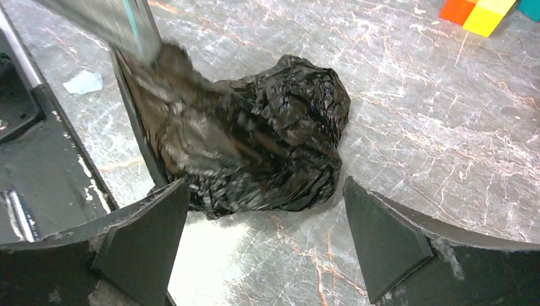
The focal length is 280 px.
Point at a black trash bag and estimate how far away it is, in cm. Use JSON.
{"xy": [242, 135], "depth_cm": 17.3}
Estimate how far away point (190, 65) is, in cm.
16.2
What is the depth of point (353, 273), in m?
0.192
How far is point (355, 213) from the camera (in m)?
0.132
